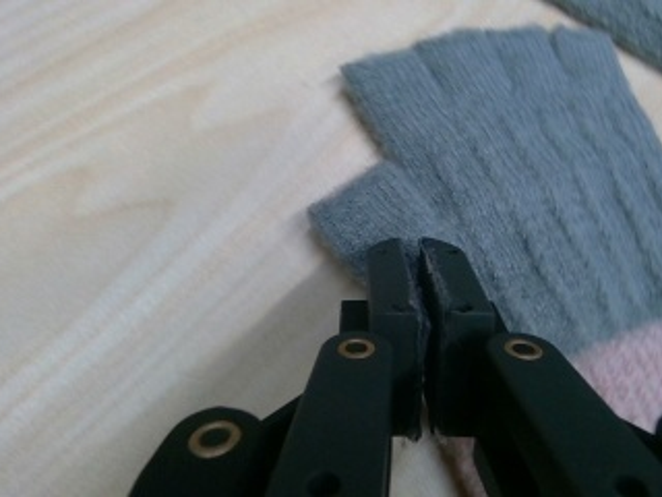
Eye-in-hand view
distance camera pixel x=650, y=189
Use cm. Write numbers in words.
twelve centimetres
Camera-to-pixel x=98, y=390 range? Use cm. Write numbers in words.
ten centimetres
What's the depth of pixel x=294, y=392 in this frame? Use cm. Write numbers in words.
eleven centimetres
